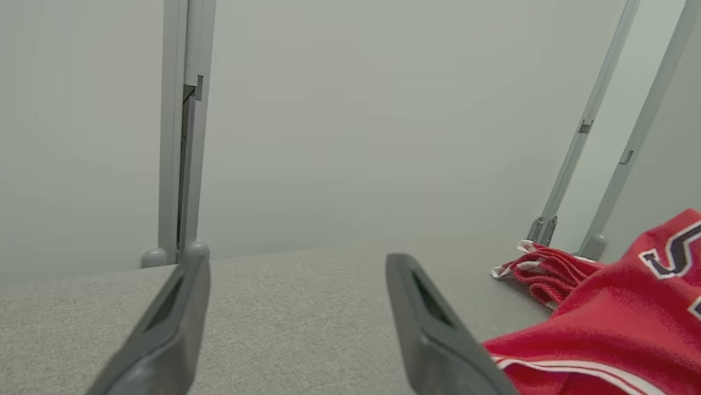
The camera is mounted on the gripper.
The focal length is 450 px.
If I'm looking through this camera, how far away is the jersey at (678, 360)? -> The jersey at (678, 360) has a depth from the camera of 25.3 centimetres.
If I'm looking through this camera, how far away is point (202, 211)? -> Point (202, 211) has a depth from the camera of 66.1 centimetres.
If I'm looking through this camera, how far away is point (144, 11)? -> Point (144, 11) has a depth from the camera of 49.2 centimetres.
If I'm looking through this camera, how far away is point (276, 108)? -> Point (276, 108) has a depth from the camera of 64.5 centimetres.
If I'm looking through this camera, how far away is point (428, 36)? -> Point (428, 36) has a depth from the camera of 72.5 centimetres.
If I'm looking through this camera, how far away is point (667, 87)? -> Point (667, 87) has a depth from the camera of 96.1 centimetres.
